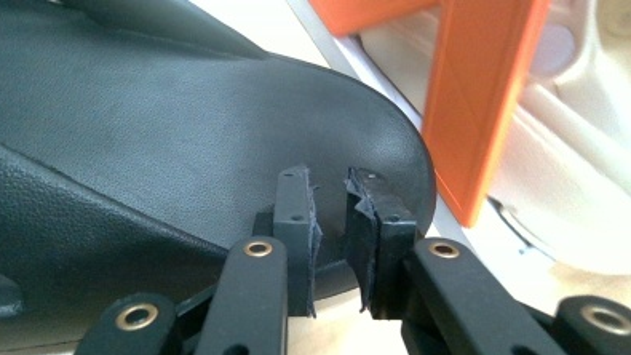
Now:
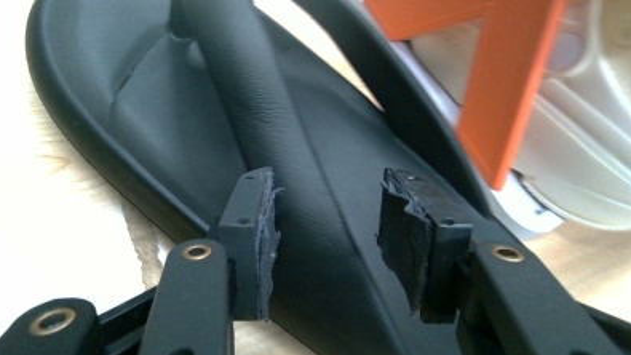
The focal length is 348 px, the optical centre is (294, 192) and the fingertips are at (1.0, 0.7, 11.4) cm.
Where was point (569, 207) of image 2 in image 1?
[558, 245]
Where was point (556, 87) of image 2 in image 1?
[543, 97]
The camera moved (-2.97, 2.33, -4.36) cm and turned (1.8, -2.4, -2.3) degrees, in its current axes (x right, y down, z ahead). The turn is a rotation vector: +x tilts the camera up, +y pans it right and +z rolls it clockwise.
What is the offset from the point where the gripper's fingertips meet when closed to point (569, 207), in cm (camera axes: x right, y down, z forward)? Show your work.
Same point in image 1: (558, 245)
Lens distortion: small
Without the rotation = (558, 245) rotated by (-1.8, 2.4, 2.3) degrees = (581, 270)
Disparity in y = 270 - 207 = 63 px
Pixels from centre = 270 - 192 = 78 px
Depth = (focal length * move down - pixels from centre * move ahead) / disparity = (348 * 2.33 - 78 * (-4.36)) / 63 = (810.84 - (-340.08)) / 63 = 1150.92 / 63 = 18.3 cm
Right of the camera ~ 14.7 cm
Down from the camera ~ 0.8 cm
From the fingertips = (right, down, depth) - fingertips = (14.7, 0.8, 18.3) - (1.0, 0.7, 11.4) = (13.7, 0.1, 6.9) cm
Is that point where the fingertips would close? no
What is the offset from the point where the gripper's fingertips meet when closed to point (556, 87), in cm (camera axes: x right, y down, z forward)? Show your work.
Same point in image 1: (543, 97)
Lens distortion: small
Without the rotation = (543, 97) rotated by (-1.8, 2.4, 2.3) degrees = (567, 116)
Disparity in y = 116 - 87 = 29 px
Pixels from centre = 116 - 192 = -76 px
Depth = (focal length * move down - pixels from centre * move ahead) / disparity = (348 * 2.33 - (-76) * (-4.36)) / 29 = (810.84 - 331.36) / 29 = 479.48 / 29 = 16.5 cm
Right of the camera ~ 12.6 cm
Down from the camera ~ -5.1 cm
From the fingertips = (right, down, depth) - fingertips = (12.6, -5.1, 16.5) - (1.0, 0.7, 11.4) = (11.6, -5.8, 5.1) cm
Is that point where the fingertips would close? no
